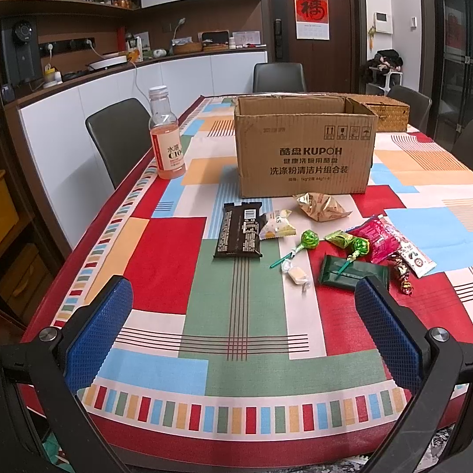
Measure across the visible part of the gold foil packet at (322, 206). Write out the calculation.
Physical size ≈ 4.2 cm
Edge pixels: (322, 193), (322, 221)
Apparent size = 221 - 193 = 28 px
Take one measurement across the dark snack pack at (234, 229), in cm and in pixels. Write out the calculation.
Physical size ≈ 5.7 cm
Edge pixels: (220, 229), (259, 230)
Apparent size = √((259 - 220)² + (230 - 229)²) = 39 px
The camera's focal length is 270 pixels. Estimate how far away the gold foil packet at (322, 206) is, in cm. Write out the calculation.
Distance from the camera = focal length · physical size / apparent size = 270 · 4.2 / 28 = 40.5 cm
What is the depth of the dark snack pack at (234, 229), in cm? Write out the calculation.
Distance from the camera = focal length · physical size / apparent size = 270 · 5.7 / 39 = 39.5 cm
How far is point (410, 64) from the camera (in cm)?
179.1
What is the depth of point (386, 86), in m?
2.007
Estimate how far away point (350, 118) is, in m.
0.386
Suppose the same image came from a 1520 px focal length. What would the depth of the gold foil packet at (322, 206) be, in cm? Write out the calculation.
Distance from the camera = focal length · physical size / apparent size = 1520 · 4.2 / 28 = 228.0 cm
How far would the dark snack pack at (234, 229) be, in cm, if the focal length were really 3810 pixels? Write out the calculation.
Distance from the camera = focal length · physical size / apparent size = 3810 · 5.7 / 39 = 556.8 cm
